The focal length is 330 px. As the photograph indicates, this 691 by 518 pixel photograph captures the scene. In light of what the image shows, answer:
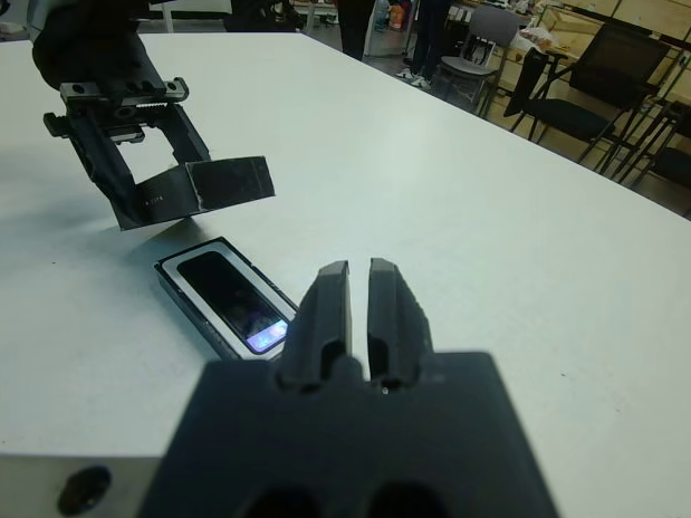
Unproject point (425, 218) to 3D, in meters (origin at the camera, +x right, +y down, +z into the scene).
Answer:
(0.085, -0.043, 0.349)

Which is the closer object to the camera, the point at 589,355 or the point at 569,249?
the point at 589,355

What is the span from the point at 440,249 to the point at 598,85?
2558 millimetres

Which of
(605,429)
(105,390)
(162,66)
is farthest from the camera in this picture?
(162,66)

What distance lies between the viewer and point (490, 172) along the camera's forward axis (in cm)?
46.0

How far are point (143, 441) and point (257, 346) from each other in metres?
0.069

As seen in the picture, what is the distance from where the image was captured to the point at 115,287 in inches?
8.85

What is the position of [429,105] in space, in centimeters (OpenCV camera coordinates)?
(15.6, -28.5, 63.1)

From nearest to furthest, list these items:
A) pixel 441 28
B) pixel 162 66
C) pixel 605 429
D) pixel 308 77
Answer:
pixel 605 429, pixel 162 66, pixel 308 77, pixel 441 28

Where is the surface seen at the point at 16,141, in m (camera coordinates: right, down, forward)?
(-0.324, -0.116, 0.334)

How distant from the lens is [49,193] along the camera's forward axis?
0.284 metres

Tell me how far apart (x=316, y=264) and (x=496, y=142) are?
17.08 inches

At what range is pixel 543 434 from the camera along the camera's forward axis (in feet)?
0.631

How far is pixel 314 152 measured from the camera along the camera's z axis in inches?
16.46

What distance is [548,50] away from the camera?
7.388ft

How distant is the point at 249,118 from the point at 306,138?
0.276 ft

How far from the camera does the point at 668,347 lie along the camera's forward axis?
26.4cm

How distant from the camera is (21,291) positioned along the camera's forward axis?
0.211 metres

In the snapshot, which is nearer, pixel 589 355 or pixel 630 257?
pixel 589 355

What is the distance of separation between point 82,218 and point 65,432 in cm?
17.6

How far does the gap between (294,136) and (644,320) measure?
1.399ft

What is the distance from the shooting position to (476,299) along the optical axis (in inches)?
10.67

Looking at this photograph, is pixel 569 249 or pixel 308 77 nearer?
pixel 569 249
